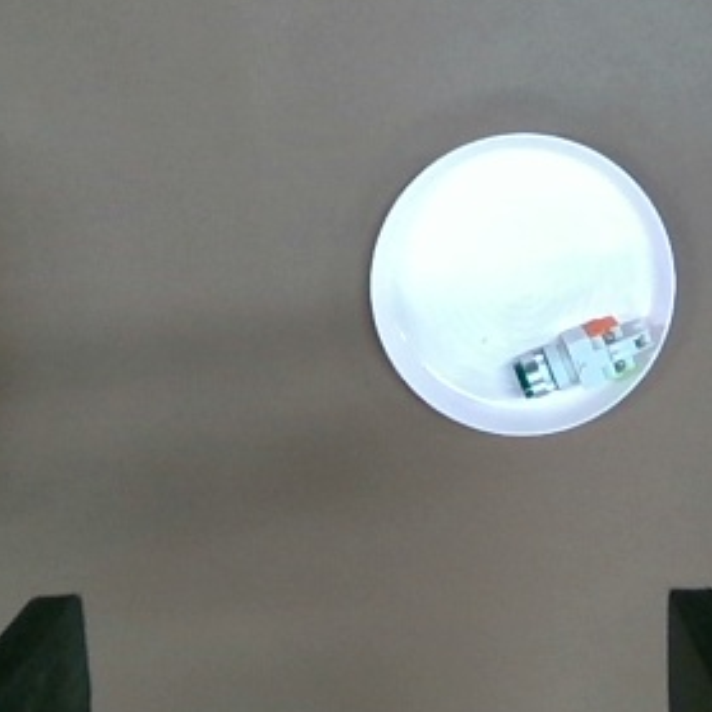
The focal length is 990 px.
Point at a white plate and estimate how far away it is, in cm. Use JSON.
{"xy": [524, 236], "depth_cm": 60.7}
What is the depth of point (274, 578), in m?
0.639
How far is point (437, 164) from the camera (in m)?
0.594
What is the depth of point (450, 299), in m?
0.613
